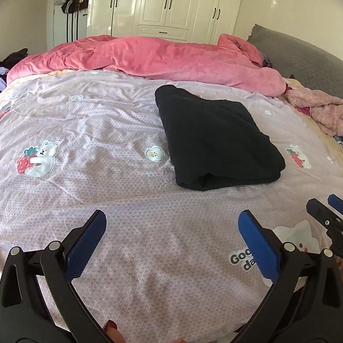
extra depth of the spot at pixel (243,47) over the black garment @ (214,137)	644 mm
distance from the spot at pixel (253,253) to the black garment @ (214,137)	179 mm
the lilac printed bedcover @ (92,185) camera distance	205 mm
the spot at pixel (110,251) depth value	153 mm
the lilac printed bedcover @ (92,185) / the spot at pixel (117,188) distance	36 mm
nearer the camera, the spot at pixel (119,111) or the spot at pixel (234,141)	the spot at pixel (234,141)
